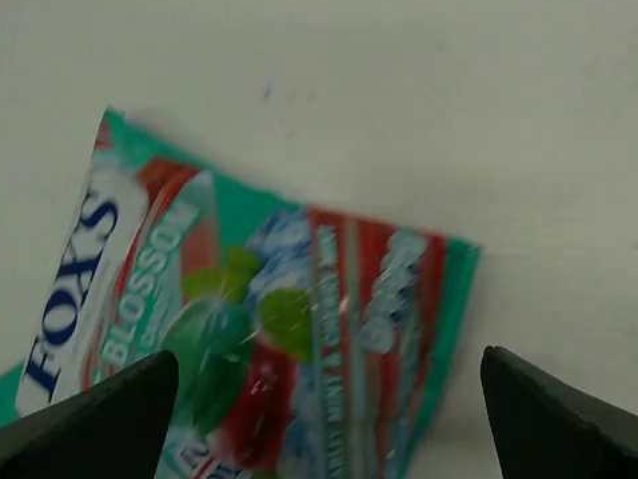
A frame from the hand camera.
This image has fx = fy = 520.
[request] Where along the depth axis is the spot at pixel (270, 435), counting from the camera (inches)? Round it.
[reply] Around 7 in
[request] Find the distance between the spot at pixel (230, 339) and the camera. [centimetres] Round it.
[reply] Around 17 cm
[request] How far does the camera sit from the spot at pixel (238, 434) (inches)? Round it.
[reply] Around 7 in
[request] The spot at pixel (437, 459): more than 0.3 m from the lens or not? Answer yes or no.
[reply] No
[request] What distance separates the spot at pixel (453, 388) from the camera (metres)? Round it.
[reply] Around 0.18 m
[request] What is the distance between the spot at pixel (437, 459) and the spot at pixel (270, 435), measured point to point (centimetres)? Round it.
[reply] Around 6 cm
